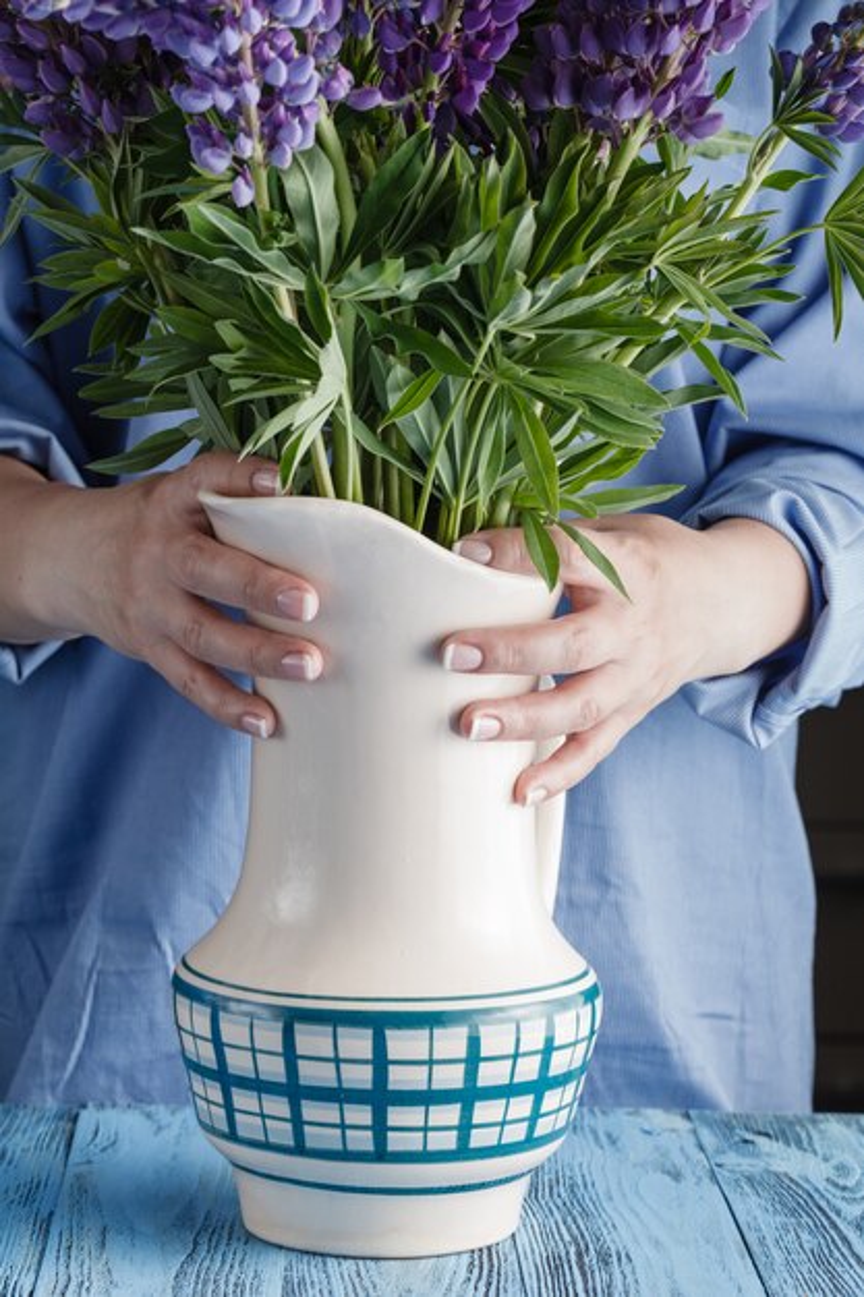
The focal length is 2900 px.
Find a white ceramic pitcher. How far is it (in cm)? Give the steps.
Location: (388, 918)
Edges: (382, 514), (394, 1254)
Size in the image = √((394 − 382)² + (1254 − 514)²) = 740 px
Real size ≈ 29.0 cm
Distance = focal length × real size / size in the image = 2900 × 29.0 / 740 = 113.6 cm
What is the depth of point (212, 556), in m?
1.15
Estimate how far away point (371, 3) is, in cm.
105.9
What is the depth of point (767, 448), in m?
1.51
